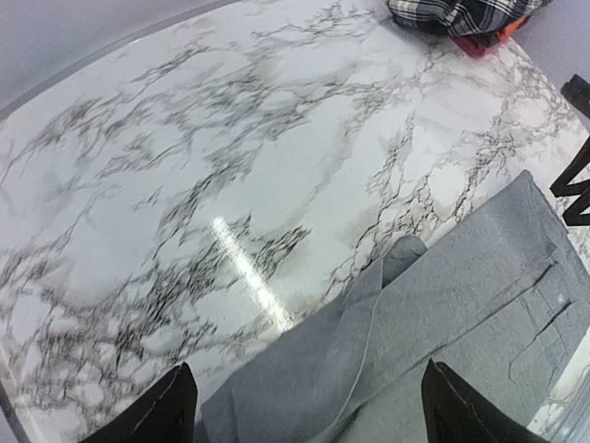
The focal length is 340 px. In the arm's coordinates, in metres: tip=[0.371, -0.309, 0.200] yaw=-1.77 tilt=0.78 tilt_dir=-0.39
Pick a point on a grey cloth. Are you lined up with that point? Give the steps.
Grey cloth: at (499, 303)
Where the gripper would land if lowered vertically: (269, 345)
Gap right in the picture ≈ 0.243 m
Gap up in the picture ≈ 0.026 m
Picture right, in the arm's axes = (cos(yaw), sin(yaw)) = (cos(-1.77), sin(-1.77)) = (-0.198, -0.980)
Picture up, in the arm's axes = (-sin(yaw), cos(yaw)) = (0.980, -0.198)
Move = gap right × picture right + gap up × picture up = 0.243 × (-0.198, -0.980) + 0.026 × (0.980, -0.198) = (-0.023, -0.243) m
New position = tip + move = (0.371, -0.309) + (-0.023, -0.243) = (0.348, -0.552) m
Length of the move = √((-0.023)² + (-0.243)²) = 0.244 m
Lined up (within 0.02 m)? 0.244 ≥ 0.02, so no
